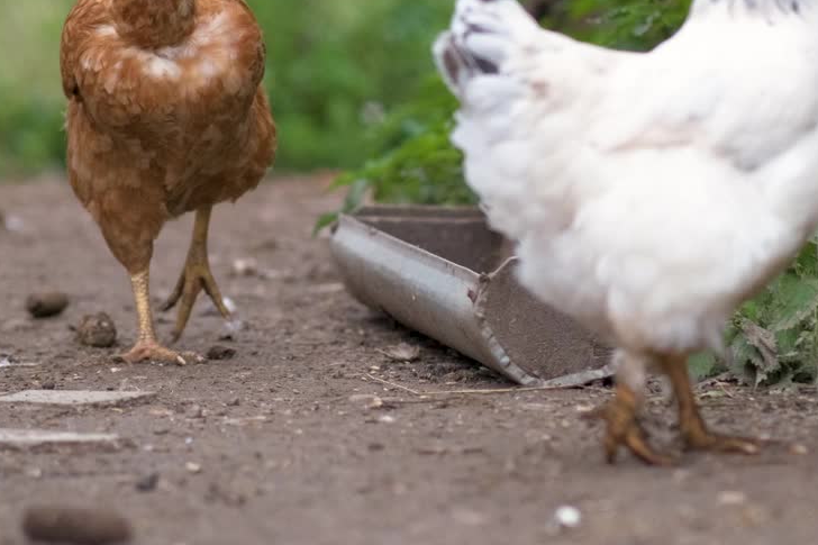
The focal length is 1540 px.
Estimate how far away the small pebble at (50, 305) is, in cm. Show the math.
Edges: (24, 307), (70, 303)
Physical span: about 18.1 cm
Apparent span = sqrt((70 - 24)^2 + (307 - 303)^2) = 46 px
Distance = focal length * physical span / apparent span = 1540 * 18.1 / 46 = 606.0 cm
